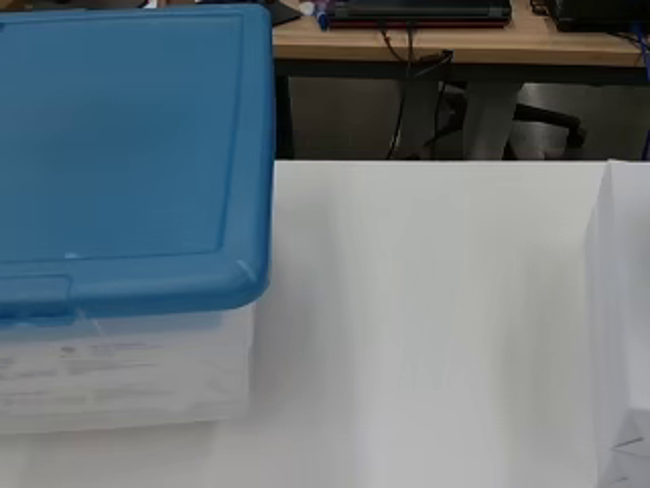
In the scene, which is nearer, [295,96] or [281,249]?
[281,249]

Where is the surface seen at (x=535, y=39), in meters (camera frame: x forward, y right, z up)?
(1.181, 0.394, 0.389)

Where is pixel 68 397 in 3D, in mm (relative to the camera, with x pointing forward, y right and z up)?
(436, -182, -108)

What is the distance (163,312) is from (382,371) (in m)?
0.254

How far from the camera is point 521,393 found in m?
0.526

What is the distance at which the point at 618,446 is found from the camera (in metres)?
0.430

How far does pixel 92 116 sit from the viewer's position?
17.84 inches

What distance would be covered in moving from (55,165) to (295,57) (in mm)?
858

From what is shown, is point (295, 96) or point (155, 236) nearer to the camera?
point (155, 236)

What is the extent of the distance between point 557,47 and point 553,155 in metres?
1.000

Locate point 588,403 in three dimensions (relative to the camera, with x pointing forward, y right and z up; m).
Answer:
(0.518, 0.216, -0.133)

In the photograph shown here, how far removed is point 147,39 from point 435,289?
0.350 m

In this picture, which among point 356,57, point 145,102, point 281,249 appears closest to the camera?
point 145,102

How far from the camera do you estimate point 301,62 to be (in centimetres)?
121.7

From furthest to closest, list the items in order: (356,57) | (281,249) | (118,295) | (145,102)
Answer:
1. (356,57)
2. (281,249)
3. (145,102)
4. (118,295)

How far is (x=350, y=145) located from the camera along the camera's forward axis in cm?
209.3

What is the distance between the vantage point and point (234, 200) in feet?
1.249

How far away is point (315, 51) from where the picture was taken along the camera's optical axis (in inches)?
47.05

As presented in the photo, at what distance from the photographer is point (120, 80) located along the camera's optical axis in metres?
0.482

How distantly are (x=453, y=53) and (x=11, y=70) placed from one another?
86.5cm

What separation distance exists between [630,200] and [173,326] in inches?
15.90

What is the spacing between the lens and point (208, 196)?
0.388 m

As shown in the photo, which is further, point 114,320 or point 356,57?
point 356,57
